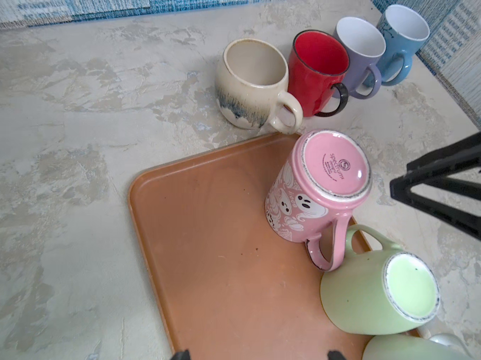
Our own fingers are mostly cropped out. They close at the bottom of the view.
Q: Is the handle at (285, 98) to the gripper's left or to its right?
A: Right.
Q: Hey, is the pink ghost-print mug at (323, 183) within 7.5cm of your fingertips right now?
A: No.
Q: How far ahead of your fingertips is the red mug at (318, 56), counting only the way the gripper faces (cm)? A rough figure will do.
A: Approx. 38cm.
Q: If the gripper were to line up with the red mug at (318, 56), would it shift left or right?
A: Right.
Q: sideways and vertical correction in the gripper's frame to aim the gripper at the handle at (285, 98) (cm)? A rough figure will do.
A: Right: 4cm, up: 7cm.
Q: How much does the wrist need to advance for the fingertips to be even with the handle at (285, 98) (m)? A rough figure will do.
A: Approx. 0.27m.
